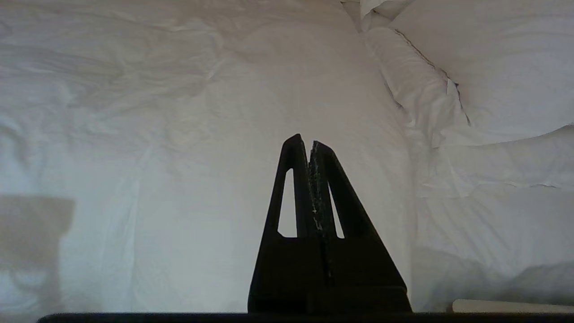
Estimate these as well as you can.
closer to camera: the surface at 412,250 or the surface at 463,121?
surface at 412,250
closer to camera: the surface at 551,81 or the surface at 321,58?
surface at 551,81
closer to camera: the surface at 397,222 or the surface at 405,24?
surface at 397,222
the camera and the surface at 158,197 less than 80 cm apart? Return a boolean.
true
